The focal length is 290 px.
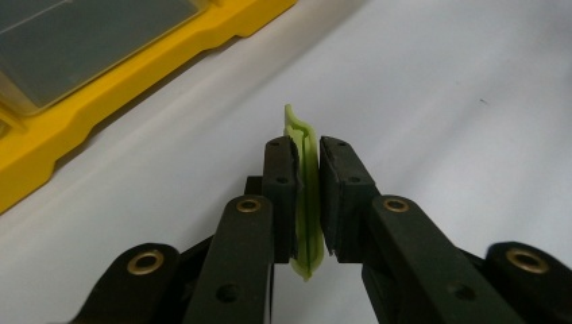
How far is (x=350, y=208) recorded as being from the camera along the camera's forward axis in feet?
0.259

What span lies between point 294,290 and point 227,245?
0.266 ft

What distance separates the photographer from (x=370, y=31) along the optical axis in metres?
0.203

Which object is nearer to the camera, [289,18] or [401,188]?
[401,188]

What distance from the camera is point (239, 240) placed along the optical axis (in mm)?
61

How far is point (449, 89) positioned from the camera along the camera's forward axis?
0.593ft

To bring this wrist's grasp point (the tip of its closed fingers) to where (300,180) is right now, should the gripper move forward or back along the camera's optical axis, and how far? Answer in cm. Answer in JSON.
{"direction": "back", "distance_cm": 2.5}

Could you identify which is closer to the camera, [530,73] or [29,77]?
[29,77]

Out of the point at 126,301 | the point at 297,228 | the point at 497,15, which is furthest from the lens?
the point at 497,15

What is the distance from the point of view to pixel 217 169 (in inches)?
6.07

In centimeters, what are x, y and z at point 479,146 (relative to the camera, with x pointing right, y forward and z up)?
(11.0, 16.3, 0.8)

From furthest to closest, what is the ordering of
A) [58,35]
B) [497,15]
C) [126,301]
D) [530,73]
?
[497,15], [530,73], [58,35], [126,301]

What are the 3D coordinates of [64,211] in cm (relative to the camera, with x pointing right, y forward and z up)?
(-10.8, 14.2, -2.5)

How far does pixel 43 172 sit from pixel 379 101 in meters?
0.184

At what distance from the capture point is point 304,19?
0.207 meters

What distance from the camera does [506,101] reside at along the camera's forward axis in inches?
6.99

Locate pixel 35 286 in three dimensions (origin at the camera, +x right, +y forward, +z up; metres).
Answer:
(-0.109, 0.127, -0.055)

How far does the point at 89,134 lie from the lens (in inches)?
6.38

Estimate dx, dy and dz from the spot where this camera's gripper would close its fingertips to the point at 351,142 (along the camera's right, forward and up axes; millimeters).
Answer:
(27, 50, 17)

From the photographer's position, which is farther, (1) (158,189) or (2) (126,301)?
(1) (158,189)

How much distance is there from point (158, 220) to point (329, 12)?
0.589 feet

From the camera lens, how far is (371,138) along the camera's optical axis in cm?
16.4

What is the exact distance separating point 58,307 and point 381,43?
22.8cm

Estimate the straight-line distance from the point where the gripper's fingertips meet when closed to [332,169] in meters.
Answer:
0.027

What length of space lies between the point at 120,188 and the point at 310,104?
0.371ft

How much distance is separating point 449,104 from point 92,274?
210 mm

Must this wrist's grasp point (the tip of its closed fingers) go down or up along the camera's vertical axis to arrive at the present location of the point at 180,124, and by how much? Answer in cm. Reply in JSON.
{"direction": "up", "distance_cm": 2.7}
